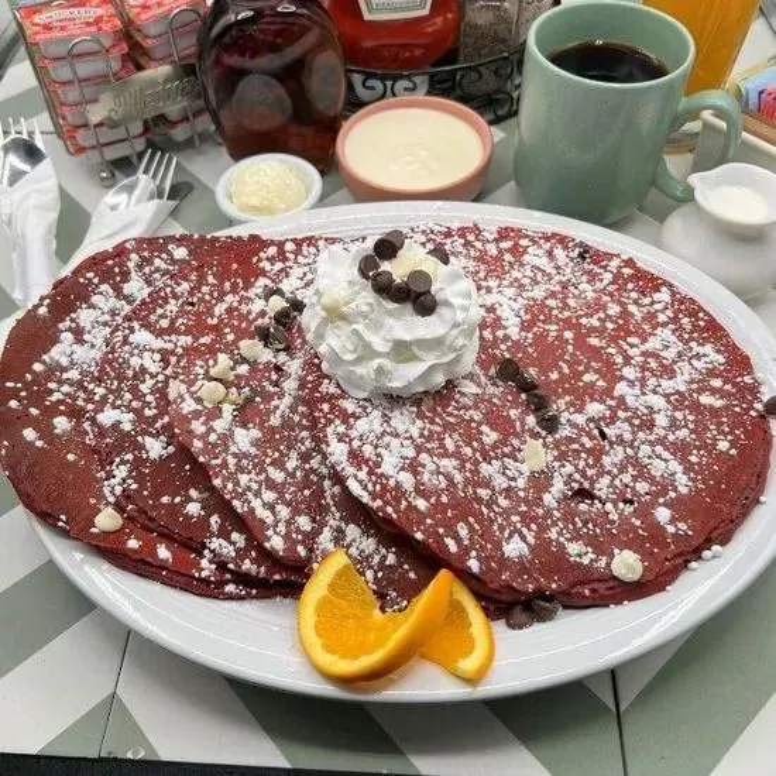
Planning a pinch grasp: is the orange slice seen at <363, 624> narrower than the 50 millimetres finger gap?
No.

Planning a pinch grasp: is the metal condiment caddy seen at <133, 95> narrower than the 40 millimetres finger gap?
No.

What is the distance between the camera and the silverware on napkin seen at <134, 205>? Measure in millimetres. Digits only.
794

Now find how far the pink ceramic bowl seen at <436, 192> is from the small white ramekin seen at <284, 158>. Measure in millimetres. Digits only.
99

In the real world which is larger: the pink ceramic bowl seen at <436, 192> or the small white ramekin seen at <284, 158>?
pink ceramic bowl

